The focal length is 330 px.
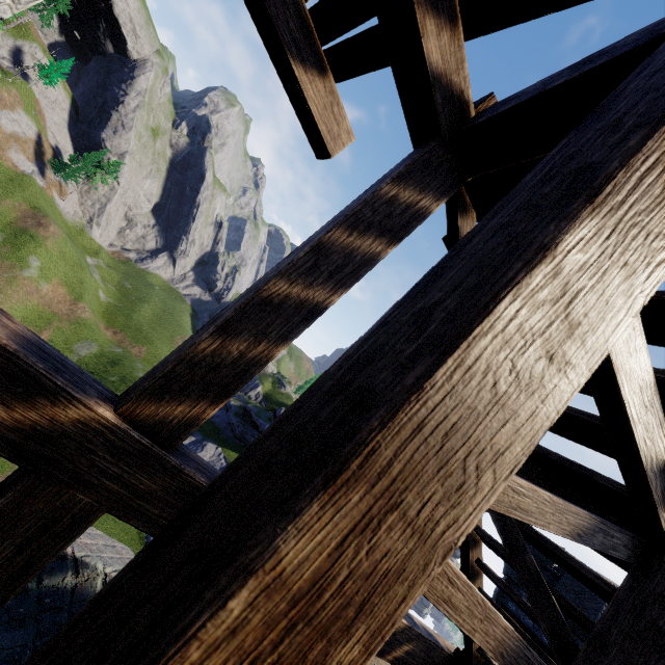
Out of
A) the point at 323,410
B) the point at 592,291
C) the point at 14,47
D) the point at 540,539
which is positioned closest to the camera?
the point at 323,410

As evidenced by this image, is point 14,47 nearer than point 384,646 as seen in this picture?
No

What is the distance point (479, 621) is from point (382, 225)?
1.91 m

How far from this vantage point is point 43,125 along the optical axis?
5403cm

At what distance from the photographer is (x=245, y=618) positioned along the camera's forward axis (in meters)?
0.46

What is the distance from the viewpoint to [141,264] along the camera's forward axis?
71.2 metres

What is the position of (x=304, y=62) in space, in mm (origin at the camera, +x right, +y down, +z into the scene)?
(-228, -2232, 2752)

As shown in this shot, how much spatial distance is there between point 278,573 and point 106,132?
83.8 m

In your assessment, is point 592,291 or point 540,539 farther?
point 540,539

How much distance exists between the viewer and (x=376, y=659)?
32688mm

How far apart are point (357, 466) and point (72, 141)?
281 ft

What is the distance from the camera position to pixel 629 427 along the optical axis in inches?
46.6

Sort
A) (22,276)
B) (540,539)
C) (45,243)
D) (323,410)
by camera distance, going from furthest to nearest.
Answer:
(45,243)
(22,276)
(540,539)
(323,410)

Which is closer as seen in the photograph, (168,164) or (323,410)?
(323,410)

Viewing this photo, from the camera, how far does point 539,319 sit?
0.63 m

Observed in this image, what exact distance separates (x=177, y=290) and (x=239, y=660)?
8416 cm

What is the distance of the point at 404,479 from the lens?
0.54m

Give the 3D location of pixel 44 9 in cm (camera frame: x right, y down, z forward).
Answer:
(-4450, -4979, 5131)

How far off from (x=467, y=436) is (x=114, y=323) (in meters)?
64.4

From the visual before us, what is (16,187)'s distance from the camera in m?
45.5

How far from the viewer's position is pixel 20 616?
2.87m

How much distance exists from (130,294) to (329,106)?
71.3 m

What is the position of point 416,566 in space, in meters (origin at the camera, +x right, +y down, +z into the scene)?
(0.15, 0.42, 0.59)
